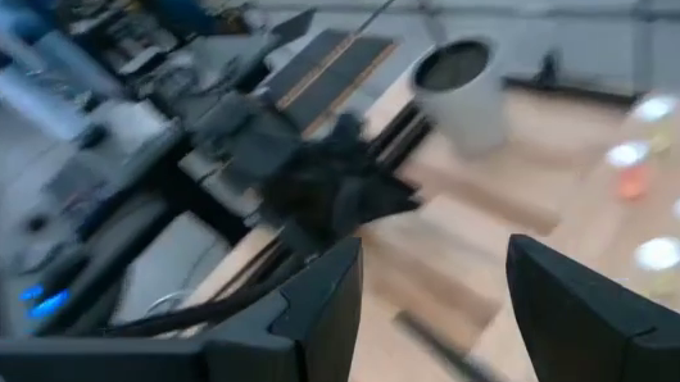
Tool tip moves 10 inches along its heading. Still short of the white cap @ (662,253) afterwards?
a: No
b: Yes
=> a: No
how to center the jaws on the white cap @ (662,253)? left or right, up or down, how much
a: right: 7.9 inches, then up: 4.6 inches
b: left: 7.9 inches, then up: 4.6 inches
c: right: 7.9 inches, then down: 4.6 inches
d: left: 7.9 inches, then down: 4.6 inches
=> c: right: 7.9 inches, then down: 4.6 inches
